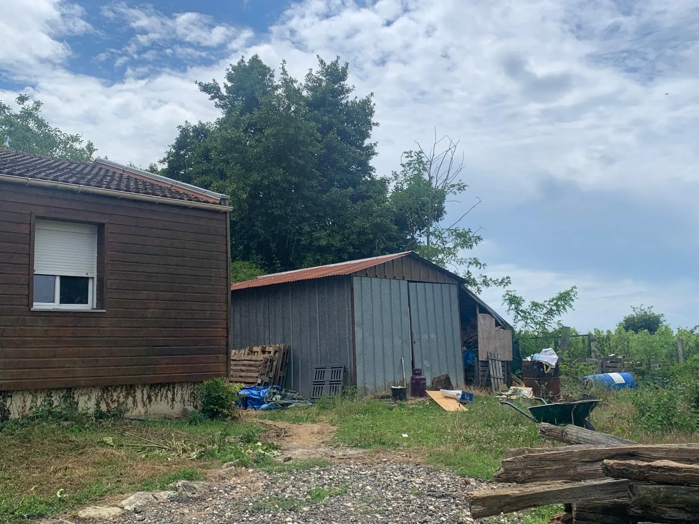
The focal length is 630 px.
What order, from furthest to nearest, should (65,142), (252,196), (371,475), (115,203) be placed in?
(65,142) → (252,196) → (115,203) → (371,475)

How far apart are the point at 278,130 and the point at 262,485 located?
21.9 metres

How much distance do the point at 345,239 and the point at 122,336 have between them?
17.3 meters

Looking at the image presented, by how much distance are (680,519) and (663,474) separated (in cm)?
36

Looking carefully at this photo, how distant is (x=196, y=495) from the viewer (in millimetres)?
6867

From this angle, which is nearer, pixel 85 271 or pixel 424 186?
pixel 85 271

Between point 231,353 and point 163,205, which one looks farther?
point 231,353

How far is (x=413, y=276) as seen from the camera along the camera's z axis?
1688 cm

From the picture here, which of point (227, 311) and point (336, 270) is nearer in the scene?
point (227, 311)

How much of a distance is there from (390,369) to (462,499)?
30.7 feet

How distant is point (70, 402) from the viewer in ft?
33.9

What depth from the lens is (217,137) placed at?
28.4 m

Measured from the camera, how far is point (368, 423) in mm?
11617

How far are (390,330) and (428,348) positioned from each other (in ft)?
4.83

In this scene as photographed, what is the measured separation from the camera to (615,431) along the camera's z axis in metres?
8.88

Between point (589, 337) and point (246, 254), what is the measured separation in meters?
16.2

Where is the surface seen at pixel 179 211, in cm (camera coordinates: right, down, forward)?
(-323, -96, 1201)

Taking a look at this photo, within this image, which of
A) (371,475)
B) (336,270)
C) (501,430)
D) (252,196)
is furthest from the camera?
(252,196)

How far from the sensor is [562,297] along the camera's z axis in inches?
830

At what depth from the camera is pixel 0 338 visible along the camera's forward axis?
9672 mm

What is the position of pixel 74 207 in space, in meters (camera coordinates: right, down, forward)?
(-4.65, -0.93, 10.68)

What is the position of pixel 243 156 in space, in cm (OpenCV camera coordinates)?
(-461, -459, 2752)

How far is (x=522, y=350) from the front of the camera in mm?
19672
